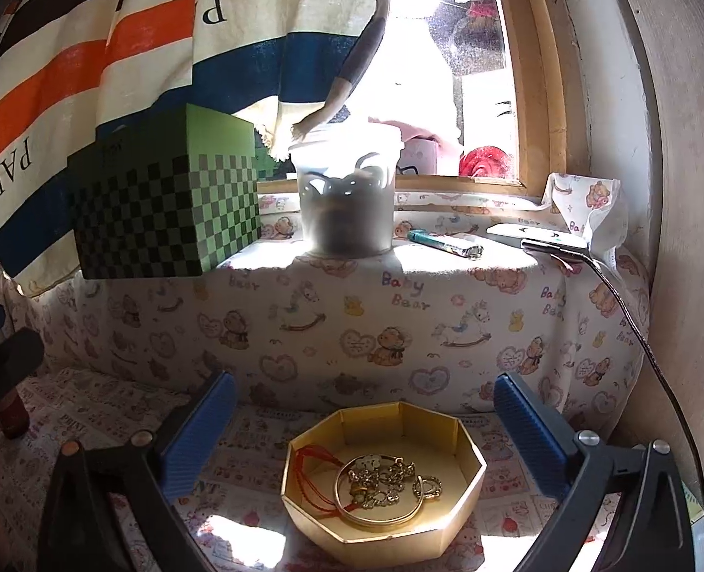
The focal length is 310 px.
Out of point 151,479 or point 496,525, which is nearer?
point 151,479

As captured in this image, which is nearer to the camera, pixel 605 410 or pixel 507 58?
pixel 605 410

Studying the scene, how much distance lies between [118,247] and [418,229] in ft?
0.966

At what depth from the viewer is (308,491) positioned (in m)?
0.172

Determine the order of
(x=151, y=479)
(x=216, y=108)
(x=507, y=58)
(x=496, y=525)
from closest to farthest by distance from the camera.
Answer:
(x=151, y=479)
(x=496, y=525)
(x=216, y=108)
(x=507, y=58)

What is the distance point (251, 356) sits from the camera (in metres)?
0.255

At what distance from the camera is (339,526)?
0.487ft

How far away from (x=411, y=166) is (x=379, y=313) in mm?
239

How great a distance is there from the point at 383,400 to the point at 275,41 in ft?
1.153

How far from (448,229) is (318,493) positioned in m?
0.269

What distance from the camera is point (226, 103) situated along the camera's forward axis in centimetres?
22.9

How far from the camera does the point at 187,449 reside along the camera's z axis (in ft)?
0.216

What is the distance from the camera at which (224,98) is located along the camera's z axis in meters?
0.224

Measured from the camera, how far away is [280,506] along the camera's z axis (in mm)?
166

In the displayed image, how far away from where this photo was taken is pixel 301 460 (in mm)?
180

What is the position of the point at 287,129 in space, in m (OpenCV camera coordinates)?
(-0.058, -0.137, 0.238)

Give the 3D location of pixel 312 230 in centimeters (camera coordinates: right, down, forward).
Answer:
(-3.2, -4.4, 24.1)

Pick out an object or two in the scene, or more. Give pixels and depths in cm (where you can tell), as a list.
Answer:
- red cord (319,462)
- small ring (431,487)
- octagonal gold box (448,516)
- worktop (121,427)
- gold bangle (369,519)
- frosted jar (349,199): 21.9 cm
